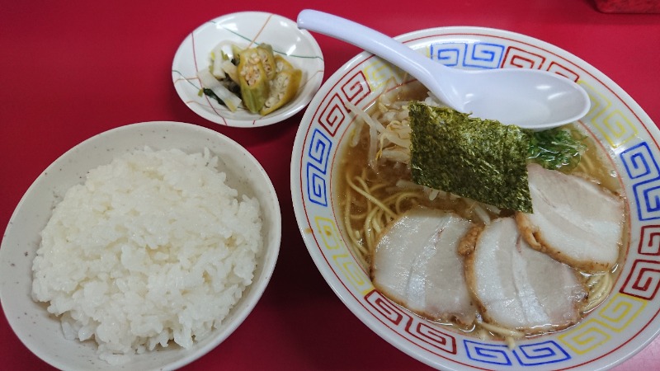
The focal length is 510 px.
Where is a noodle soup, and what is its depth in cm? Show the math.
Position in the image: (397, 194)
Endpoints: (337, 157), (617, 265)
Size in pixels = sqrt((617 - 337)^2 + (265 - 157)^2) = 300 px
True size ≈ 17.2 cm
Distance from the camera = focal length * true size / size in pixels = 510 * 17.2 / 300 = 29.2 cm
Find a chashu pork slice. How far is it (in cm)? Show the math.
Position in the image: (519, 282)
Endpoints: (466, 239), (573, 323)
Size in pixels = sqrt((573 - 466)^2 + (323 - 239)^2) = 136 px
True size ≈ 6.8 cm
Distance from the camera = focal length * true size / size in pixels = 510 * 6.8 / 136 = 25.5 cm
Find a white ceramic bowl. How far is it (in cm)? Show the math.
Position in the image: (246, 36)
Endpoints: (172, 72), (322, 54)
Size in pixels = sqrt((322 - 172)^2 + (72 - 54)^2) = 151 px
True size ≈ 9.9 cm
Distance from the camera = focal length * true size / size in pixels = 510 * 9.9 / 151 = 33.4 cm
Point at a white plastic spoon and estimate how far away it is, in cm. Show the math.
Position in the image: (469, 86)
Endpoints: (298, 21), (580, 118)
Size in pixels = sqrt((580 - 298)^2 + (118 - 21)^2) = 298 px
True size ≈ 17.7 cm
Distance from the camera = focal length * true size / size in pixels = 510 * 17.7 / 298 = 30.3 cm
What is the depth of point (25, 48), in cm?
34.7
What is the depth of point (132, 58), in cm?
34.9
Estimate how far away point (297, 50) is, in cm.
33.9
